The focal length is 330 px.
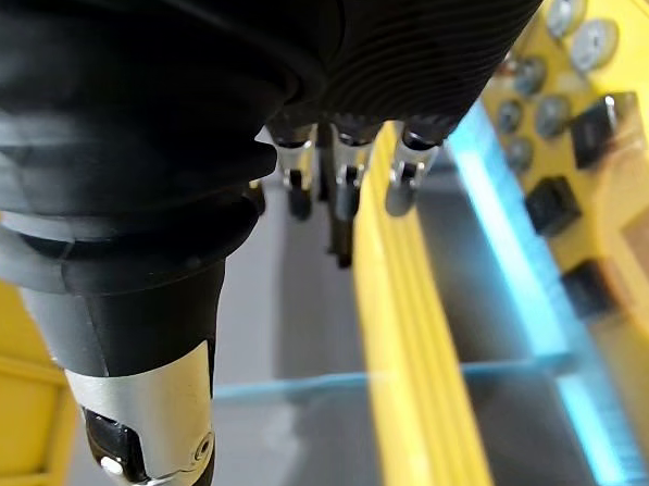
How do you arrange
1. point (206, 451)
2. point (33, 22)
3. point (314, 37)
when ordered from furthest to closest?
1. point (206, 451)
2. point (314, 37)
3. point (33, 22)

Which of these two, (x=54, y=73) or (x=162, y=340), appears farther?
(x=162, y=340)

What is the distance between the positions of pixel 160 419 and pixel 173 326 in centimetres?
2.3

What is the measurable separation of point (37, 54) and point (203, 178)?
0.077ft

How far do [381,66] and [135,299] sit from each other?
0.069m

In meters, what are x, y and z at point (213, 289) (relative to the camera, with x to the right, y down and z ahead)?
(-0.025, 0.010, 0.072)

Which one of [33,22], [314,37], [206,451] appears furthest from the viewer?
[206,451]

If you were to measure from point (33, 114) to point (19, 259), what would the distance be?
0.022m

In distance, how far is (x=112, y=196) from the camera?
0.146 ft

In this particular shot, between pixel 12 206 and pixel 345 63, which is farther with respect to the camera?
pixel 345 63

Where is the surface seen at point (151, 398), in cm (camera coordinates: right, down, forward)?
(-3.6, 3.2, 6.6)

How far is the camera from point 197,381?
0.243ft

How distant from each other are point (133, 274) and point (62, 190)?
0.015m

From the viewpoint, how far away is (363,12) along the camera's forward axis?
2.32 inches

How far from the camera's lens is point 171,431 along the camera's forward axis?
71mm

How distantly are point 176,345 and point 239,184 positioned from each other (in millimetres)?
35

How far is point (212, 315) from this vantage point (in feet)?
0.248

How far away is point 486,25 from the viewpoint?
0.219 feet

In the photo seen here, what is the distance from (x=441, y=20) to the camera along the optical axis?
0.211 feet

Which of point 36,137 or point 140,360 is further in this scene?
point 140,360

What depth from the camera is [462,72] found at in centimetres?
7.8

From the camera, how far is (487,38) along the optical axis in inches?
2.74

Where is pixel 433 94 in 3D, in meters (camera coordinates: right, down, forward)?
(0.027, -0.037, 0.084)
